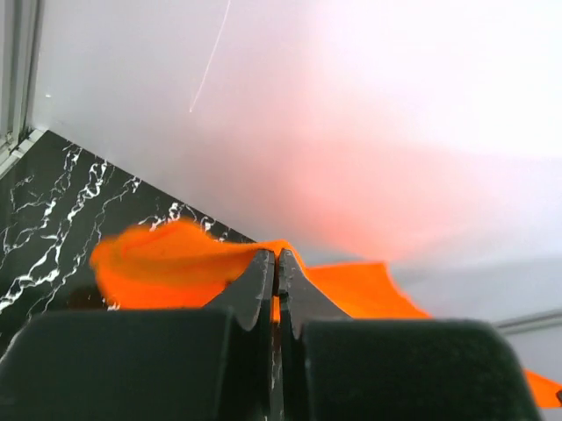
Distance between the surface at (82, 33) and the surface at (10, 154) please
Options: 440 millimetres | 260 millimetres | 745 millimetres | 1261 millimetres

260 millimetres

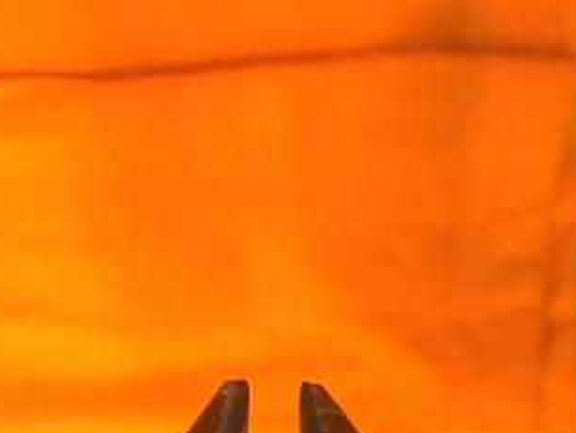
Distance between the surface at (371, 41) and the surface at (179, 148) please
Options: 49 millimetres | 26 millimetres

49 millimetres

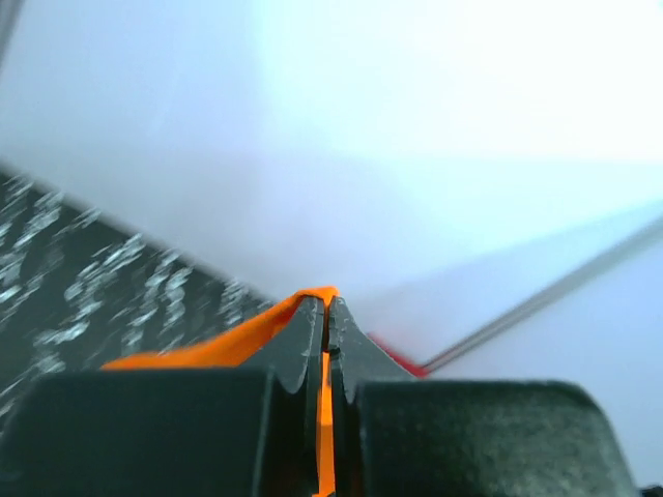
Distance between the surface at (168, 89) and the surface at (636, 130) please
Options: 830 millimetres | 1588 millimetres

830 millimetres

